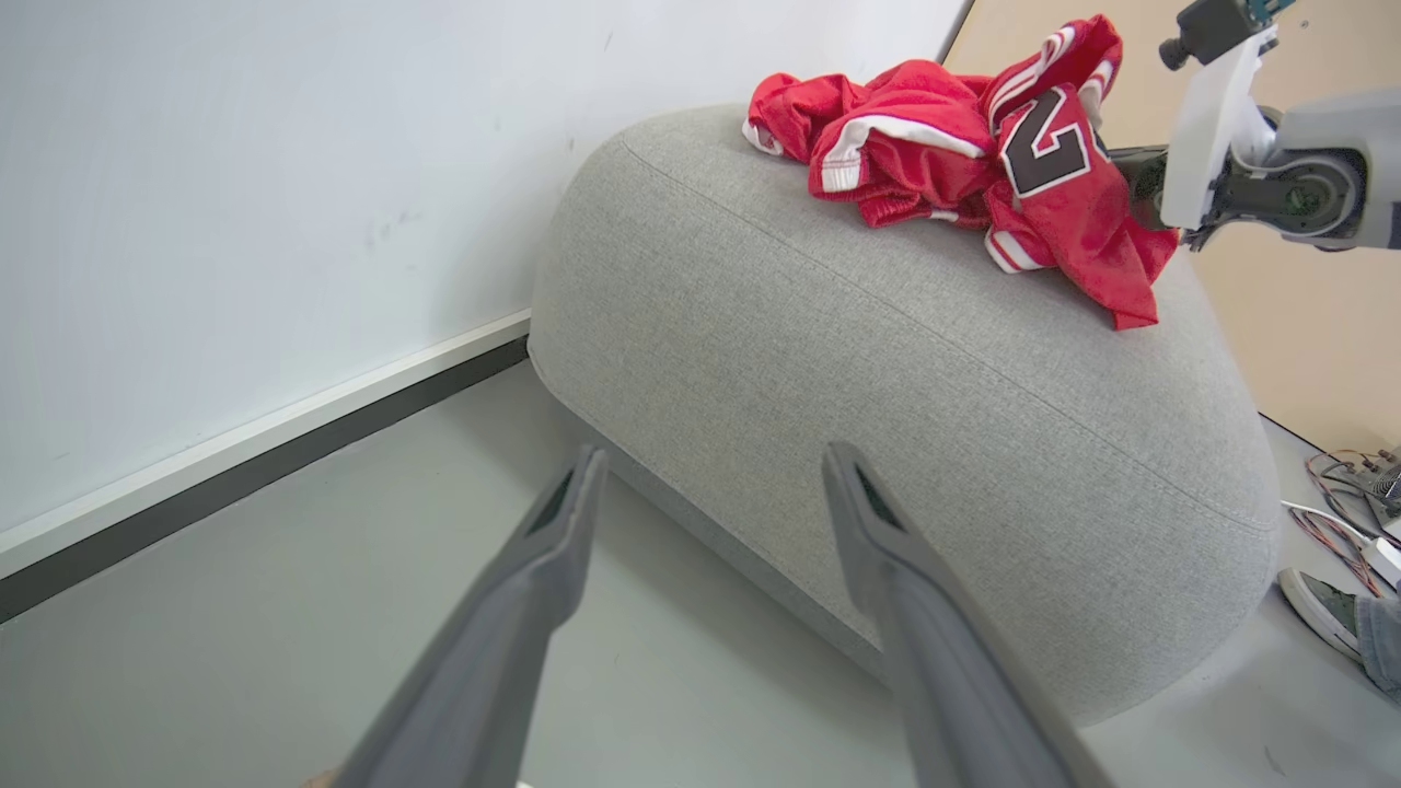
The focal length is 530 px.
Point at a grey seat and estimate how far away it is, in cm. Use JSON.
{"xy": [876, 360], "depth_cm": 32.4}
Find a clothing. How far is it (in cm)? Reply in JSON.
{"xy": [953, 142], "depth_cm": 30.5}
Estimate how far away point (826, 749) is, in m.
0.435
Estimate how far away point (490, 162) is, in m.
0.461
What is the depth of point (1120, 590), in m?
0.296
